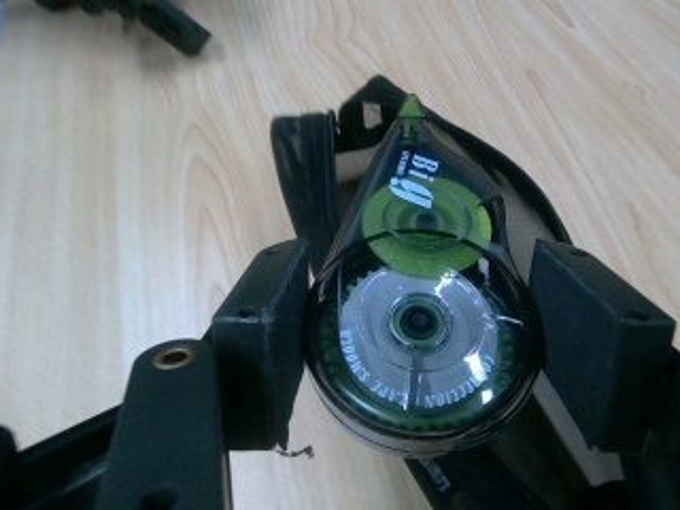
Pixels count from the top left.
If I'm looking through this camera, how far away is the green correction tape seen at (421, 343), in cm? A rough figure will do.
8 cm
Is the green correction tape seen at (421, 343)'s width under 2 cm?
No
